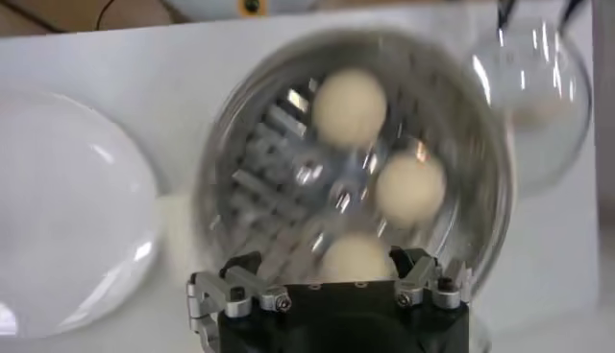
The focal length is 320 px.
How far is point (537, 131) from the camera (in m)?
0.55
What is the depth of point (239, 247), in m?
0.33
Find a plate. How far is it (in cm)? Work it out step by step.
Pixel: (80, 221)
Edge pixels: (79, 104), (79, 326)
Span in pixels = 326 - 104 = 222 px
Real span ≈ 30.7 cm
Depth = focal length · real span / span in pixels = 320 · 30.7 / 222 = 44.3 cm
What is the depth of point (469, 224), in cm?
35.3
